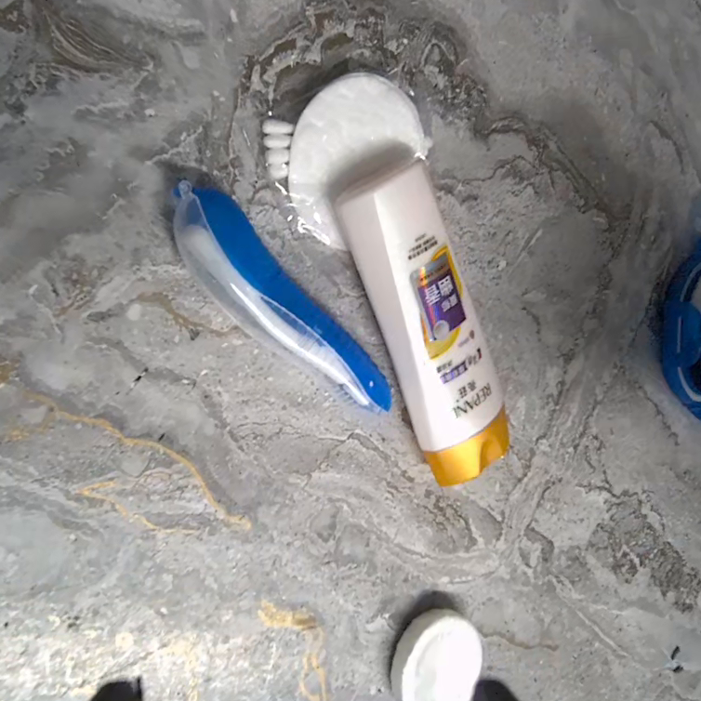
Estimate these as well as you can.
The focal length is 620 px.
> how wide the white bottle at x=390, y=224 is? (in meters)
It's about 0.037 m across.
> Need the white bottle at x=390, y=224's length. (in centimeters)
Estimated 11.8 cm.
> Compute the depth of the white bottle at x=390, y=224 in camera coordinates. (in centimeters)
I'd say 22.2 cm.
